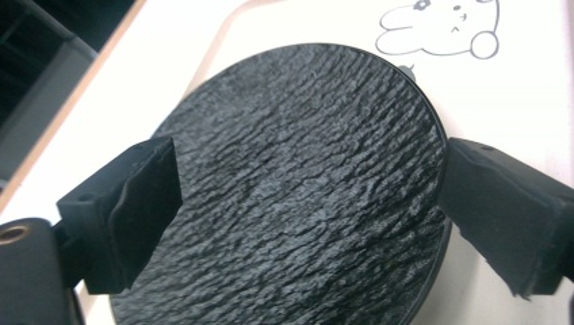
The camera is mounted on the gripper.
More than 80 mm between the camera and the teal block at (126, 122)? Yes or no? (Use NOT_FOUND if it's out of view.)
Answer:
NOT_FOUND
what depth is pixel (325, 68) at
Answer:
Close to 188 mm.
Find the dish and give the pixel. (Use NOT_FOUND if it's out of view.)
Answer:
(291, 190)
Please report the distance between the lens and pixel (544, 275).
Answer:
64 mm, roughly.
